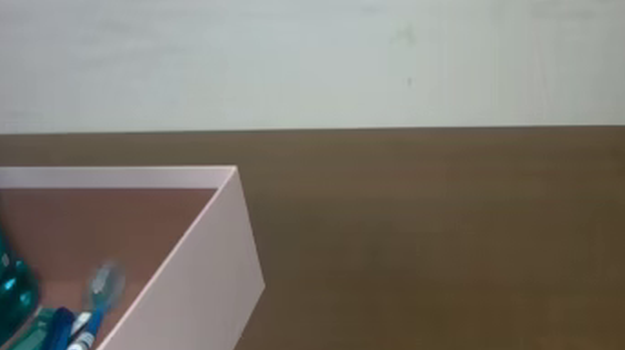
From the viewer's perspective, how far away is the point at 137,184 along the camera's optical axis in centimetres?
39.1

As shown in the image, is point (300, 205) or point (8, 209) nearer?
point (8, 209)

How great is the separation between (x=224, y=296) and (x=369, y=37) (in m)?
0.340

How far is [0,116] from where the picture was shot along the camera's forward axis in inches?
29.66

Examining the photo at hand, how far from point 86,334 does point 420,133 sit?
0.367 metres

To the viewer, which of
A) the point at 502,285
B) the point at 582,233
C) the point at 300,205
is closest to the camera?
the point at 502,285

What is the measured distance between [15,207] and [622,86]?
1.731ft

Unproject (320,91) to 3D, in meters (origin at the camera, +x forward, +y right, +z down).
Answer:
(0.635, 0.011, -0.088)

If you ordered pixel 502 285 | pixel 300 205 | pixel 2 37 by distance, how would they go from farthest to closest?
pixel 2 37 → pixel 300 205 → pixel 502 285

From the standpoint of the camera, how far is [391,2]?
1.885ft

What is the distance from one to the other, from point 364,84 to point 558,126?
20.7 centimetres

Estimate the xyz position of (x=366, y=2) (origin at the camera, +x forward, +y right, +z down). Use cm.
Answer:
(58.1, 5.4, -16.8)

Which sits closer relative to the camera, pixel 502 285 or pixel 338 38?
pixel 502 285

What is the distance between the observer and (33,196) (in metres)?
0.416

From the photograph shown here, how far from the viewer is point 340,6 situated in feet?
1.934

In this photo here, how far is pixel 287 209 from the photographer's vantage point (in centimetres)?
50.5

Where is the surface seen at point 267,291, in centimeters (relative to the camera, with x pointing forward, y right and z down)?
(40.8, -2.9, 7.9)

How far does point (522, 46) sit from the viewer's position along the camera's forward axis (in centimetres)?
55.9

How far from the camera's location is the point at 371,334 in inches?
13.84

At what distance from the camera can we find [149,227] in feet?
1.331

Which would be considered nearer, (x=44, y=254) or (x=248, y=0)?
(x=44, y=254)

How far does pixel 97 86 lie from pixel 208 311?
446 millimetres

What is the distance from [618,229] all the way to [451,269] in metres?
0.134
